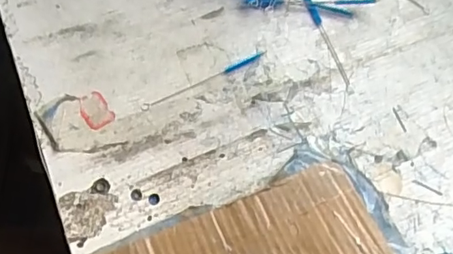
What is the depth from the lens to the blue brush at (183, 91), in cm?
46.9
